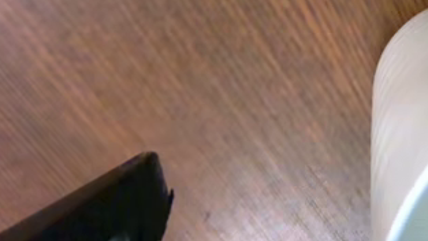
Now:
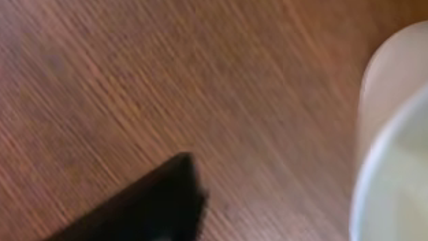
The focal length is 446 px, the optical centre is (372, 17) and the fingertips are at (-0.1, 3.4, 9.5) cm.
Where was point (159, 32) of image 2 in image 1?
[123, 6]
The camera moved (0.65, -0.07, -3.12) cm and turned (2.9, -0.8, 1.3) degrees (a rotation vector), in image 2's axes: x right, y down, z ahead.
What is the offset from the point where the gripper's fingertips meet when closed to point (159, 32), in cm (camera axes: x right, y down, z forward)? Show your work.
Same point in image 1: (123, 6)
Lens distortion: small
Corrected for the turn = (123, 6) rotated by (-2.9, 0.8, -1.3) degrees = (131, 34)
Parallax in x = 131 - 159 = -28 px
Pixels from centre = 131 - 372 = -241 px
Depth = (focal length · move right - pixels from centre · move ahead) / parallax = (446 · 0.65 - (-241) · (-3.12)) / (-28) = (289.9 - 751.92) / (-28) = -462.02 / (-28) = 16.5 cm
Right of the camera = (x - centre x) · depth / focal length = (159 - 372) · 16.5 / 446 = -7.9 cm
Down from the camera = (y - centre y) · depth / focal length = (32 - 17) · 16.5 / 446 = 0.6 cm
Offset = (right, down, depth) - fingertips = (-7.9, 0.6, 16.5) - (-0.1, 3.4, 9.5) = (-7.8, -2.8, 7.0) cm
Between the fingers? no
